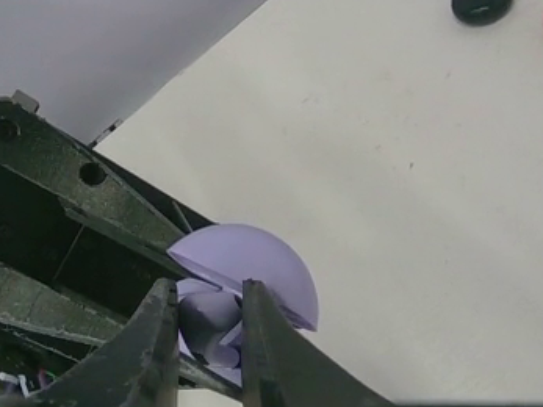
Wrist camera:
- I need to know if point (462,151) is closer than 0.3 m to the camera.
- no
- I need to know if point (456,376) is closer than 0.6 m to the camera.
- yes
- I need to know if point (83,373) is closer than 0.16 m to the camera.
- yes
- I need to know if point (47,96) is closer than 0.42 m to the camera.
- no
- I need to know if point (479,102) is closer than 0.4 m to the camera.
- no
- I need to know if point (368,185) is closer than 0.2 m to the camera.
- no
